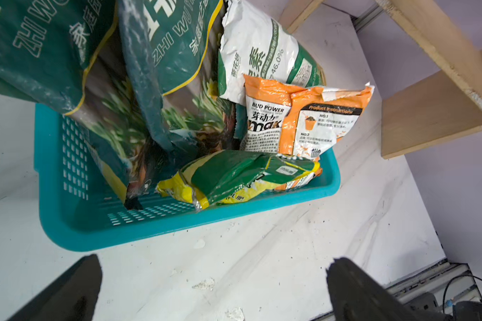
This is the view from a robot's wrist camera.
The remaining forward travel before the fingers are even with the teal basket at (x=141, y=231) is 3.3 in.
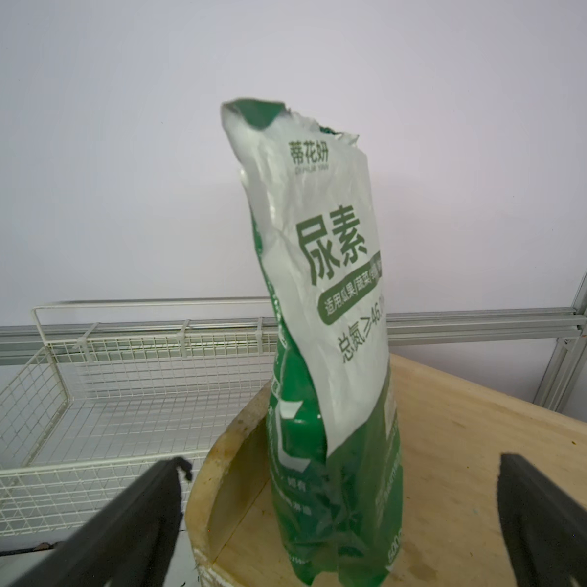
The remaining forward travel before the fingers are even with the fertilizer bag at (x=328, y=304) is 1.6 in.
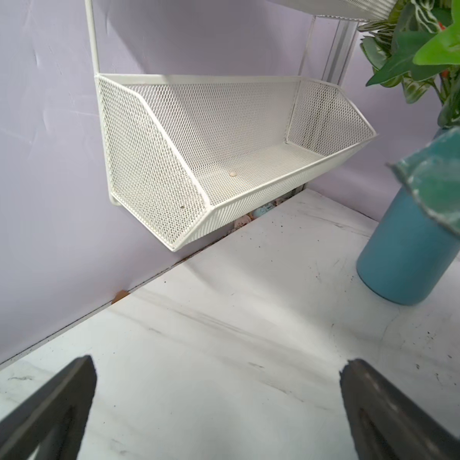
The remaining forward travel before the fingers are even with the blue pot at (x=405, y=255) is 8.5 in.
